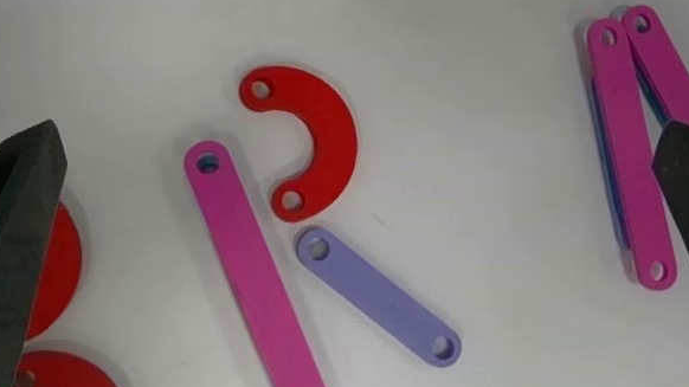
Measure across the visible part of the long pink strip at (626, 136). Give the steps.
Physical size ≈ 13.0 cm
Opposite edges: (602, 19), (658, 289)
Size in the image = √((658 − 602)² + (289 − 19)²) = 276 px
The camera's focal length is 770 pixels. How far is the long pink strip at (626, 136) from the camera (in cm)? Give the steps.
Distance from the camera = focal length × physical size ÷ size in the image = 770 × 13.0 ÷ 276 = 36.3 cm
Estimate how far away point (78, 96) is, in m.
0.324
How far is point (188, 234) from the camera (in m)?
0.326
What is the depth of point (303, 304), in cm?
33.2
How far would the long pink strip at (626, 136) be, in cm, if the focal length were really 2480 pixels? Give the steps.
Distance from the camera = focal length × physical size ÷ size in the image = 2480 × 13.0 ÷ 276 = 116.8 cm
